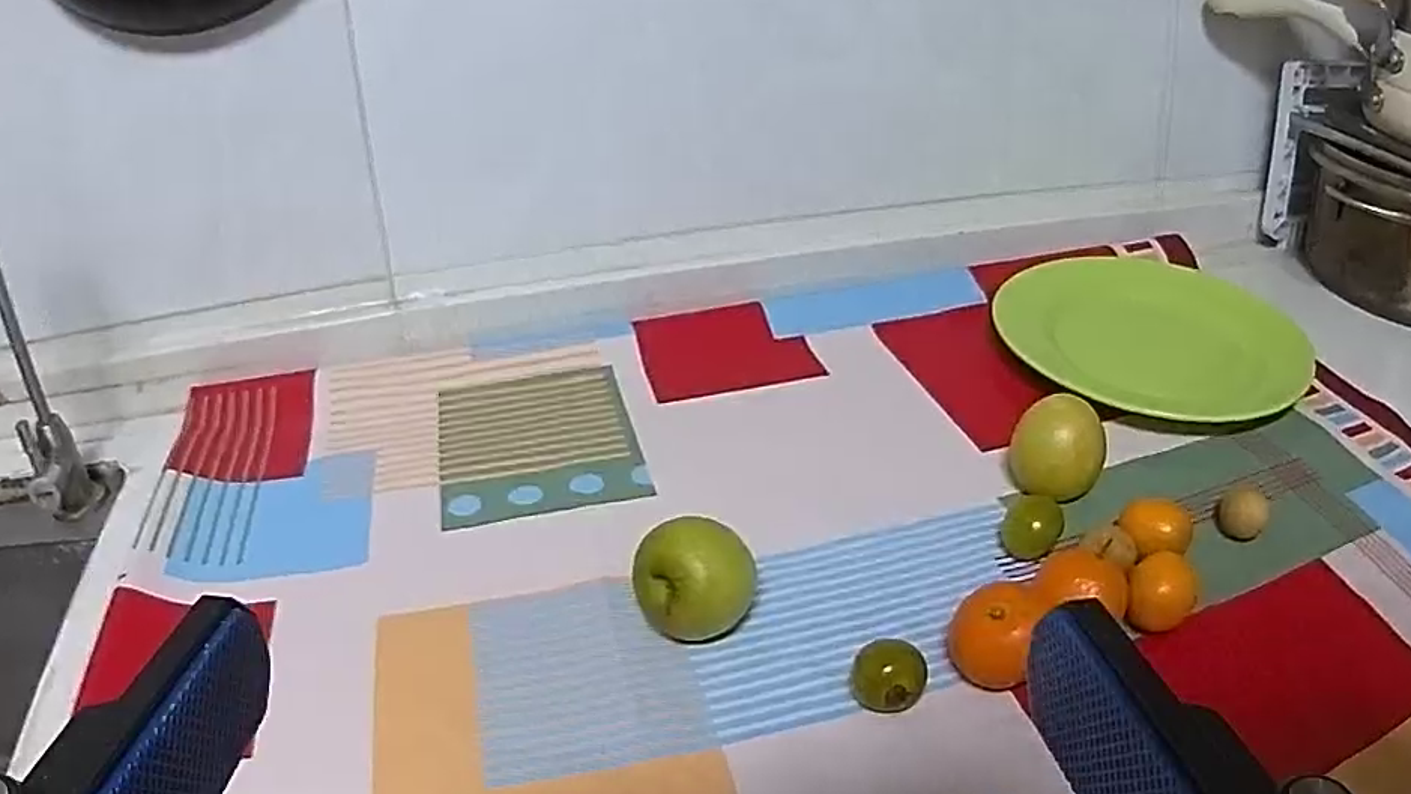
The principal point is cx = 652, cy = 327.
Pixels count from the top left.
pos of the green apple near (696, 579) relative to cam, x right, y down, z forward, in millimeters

(18, 90, 341)

